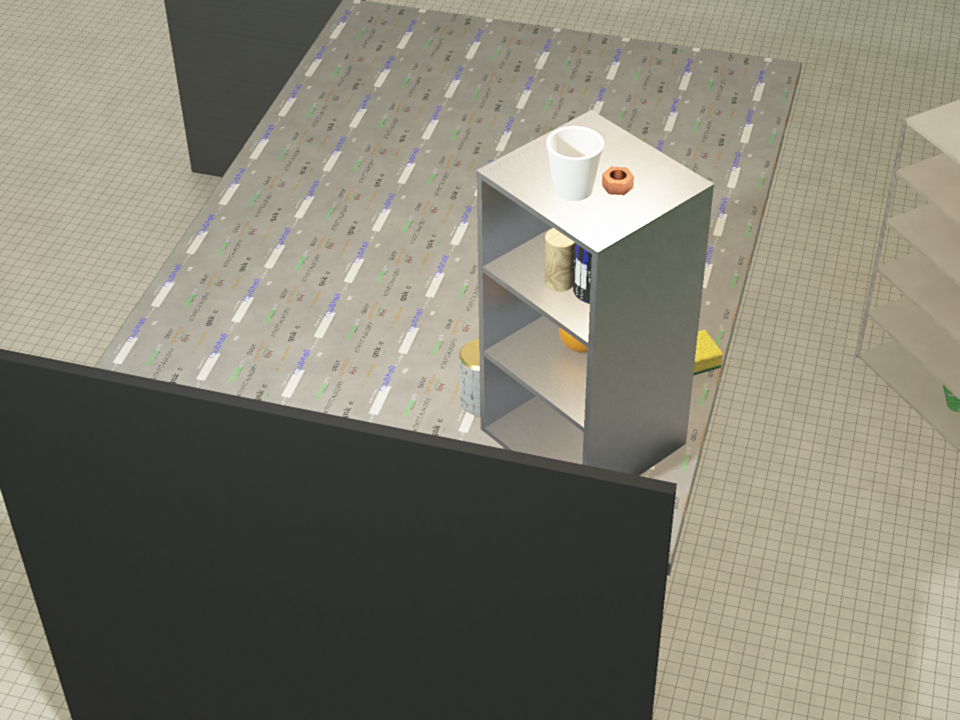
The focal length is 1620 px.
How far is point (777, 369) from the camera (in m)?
3.792
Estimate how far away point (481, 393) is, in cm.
254.9
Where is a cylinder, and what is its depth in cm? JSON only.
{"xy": [558, 261], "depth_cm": 228.6}
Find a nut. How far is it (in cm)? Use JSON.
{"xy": [617, 180], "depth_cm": 220.6}
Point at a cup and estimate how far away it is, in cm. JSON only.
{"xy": [574, 161], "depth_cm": 214.7}
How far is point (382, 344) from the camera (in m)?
2.759
